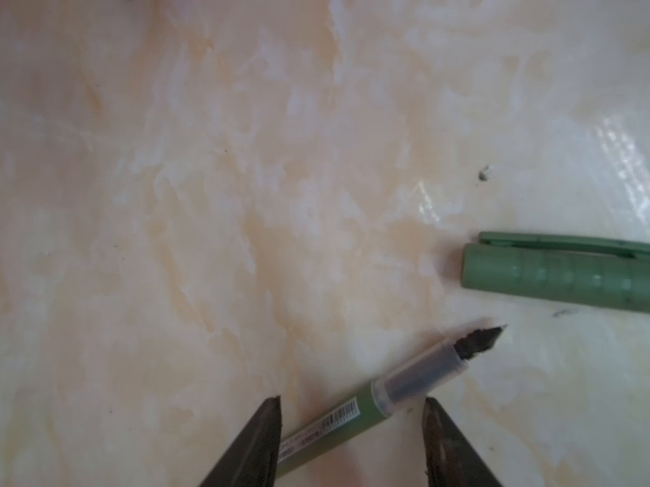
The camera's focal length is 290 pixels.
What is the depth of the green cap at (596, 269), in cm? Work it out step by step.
Physical span ≈ 1.7 cm
Edges: (592, 305), (600, 238)
Apparent span = √((600 - 592)² + (305 - 238)²) = 67 px
Distance from the camera = focal length · physical span / apparent span = 290 · 1.7 / 67 = 7.4 cm
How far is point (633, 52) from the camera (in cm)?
7.9
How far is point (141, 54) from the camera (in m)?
0.140
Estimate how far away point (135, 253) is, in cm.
14.3
